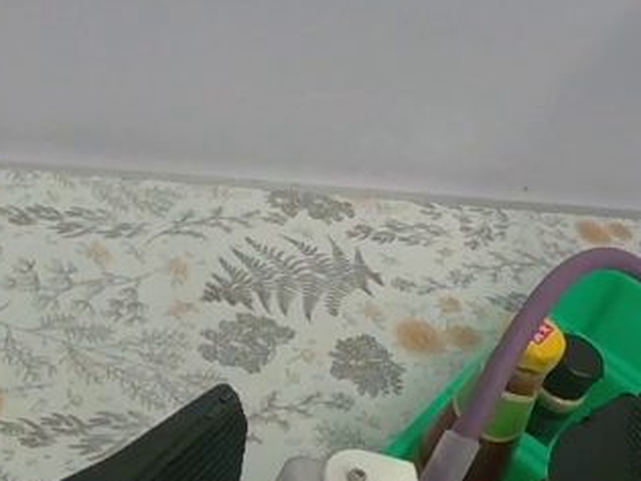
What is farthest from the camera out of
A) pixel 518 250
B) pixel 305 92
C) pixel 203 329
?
pixel 518 250

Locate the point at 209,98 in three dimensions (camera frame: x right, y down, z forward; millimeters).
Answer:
(-88, -117, 754)

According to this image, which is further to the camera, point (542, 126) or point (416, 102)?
point (542, 126)

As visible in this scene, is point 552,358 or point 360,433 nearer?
point 552,358

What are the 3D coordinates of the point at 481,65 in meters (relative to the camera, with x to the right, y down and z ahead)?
(0.148, -0.158, 0.789)

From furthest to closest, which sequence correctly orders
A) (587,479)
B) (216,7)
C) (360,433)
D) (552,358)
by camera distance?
(216,7) → (360,433) → (552,358) → (587,479)

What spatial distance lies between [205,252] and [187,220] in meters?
0.04

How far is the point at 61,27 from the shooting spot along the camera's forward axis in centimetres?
68.8

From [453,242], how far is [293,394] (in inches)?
10.26

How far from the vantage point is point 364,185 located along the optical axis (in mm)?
849

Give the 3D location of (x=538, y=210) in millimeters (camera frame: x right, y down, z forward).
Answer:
(228, -32, 889)

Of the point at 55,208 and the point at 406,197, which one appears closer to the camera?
the point at 55,208

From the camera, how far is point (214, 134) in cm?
78.0

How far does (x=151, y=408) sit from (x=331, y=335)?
0.504 ft

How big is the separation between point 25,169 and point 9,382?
219 mm

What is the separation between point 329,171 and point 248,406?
0.30 m

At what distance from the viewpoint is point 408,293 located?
73.3cm

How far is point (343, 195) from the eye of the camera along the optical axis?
2.682 feet

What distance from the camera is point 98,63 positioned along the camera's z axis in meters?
0.71

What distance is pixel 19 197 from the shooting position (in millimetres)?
702

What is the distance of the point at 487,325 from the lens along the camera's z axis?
72.4cm

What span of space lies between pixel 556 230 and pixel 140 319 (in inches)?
17.32

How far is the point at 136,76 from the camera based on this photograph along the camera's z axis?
2.387ft
